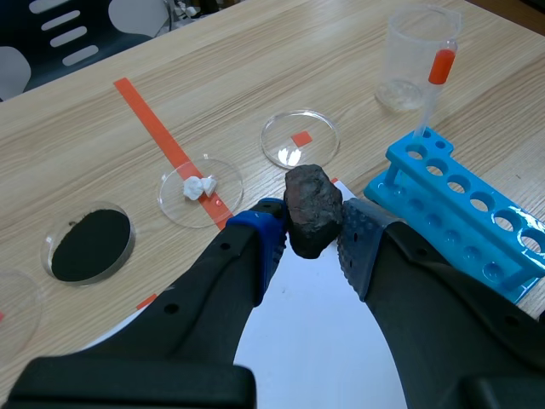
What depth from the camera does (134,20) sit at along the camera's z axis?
157.2 cm

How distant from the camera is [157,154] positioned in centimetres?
39.2

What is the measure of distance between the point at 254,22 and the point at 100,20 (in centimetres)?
70.3

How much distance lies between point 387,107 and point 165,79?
0.991ft

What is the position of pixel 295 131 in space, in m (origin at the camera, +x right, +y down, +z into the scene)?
(0.023, -0.095, 0.402)

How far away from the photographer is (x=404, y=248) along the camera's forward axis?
0.335 feet

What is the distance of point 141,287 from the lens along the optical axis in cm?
30.7

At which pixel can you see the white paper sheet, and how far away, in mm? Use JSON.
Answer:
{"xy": [324, 342], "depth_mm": 275}

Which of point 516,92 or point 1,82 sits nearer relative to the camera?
point 516,92

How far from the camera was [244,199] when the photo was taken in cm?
35.3

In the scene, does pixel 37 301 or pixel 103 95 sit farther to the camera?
pixel 103 95

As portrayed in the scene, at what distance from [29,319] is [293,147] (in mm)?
308

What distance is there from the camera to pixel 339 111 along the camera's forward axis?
41.8cm

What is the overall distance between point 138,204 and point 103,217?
37 millimetres

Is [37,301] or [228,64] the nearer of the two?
[37,301]

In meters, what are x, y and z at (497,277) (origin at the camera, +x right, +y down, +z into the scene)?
(0.191, 0.058, 0.286)

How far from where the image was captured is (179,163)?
38.3cm

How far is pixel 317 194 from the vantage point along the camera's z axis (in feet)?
0.471
